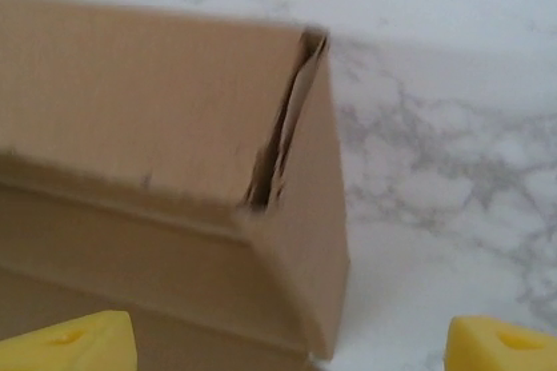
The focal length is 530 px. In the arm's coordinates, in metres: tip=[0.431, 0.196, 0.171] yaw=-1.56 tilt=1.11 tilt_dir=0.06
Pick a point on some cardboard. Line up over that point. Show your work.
Cardboard: at (72, 159)
Spot straight below the gripper: below the image
Error right in the image: about -0.051 m
Error up in the image: about 0.042 m
Image right, in the arm's axes = (cos(yaw), sin(yaw)) = (cos(-1.56), sin(-1.56)) = (0.011, -1.000)
Image up, in the arm's axes = (-sin(yaw), cos(yaw)) = (1.000, 0.011)
Move = error right * image right + error up * image up = -0.051 * (0.011, -1.000) + 0.042 * (1.000, 0.011) = (0.041, 0.051) m
Target = tip + move = (0.431, 0.196) + (0.041, 0.051) = (0.472, 0.247) m
Distance to move = sqrt(0.041^2 + 0.051^2) = 0.065 m
Lined up before the move (within 0.02 m)? 0.065 >= 0.02, so no
